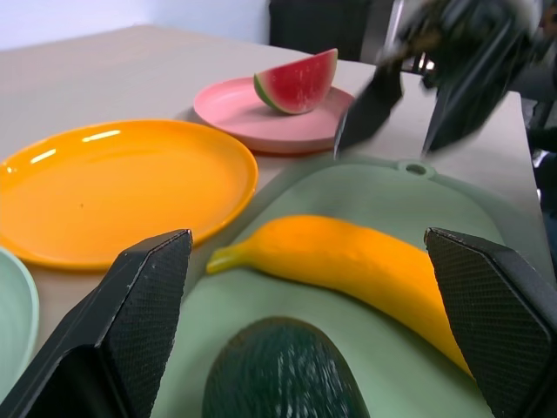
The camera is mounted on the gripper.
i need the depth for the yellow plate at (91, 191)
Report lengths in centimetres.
26 centimetres.

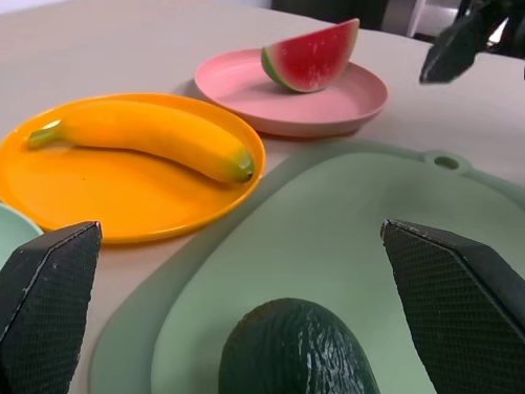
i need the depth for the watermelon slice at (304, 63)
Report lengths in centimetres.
38 centimetres.

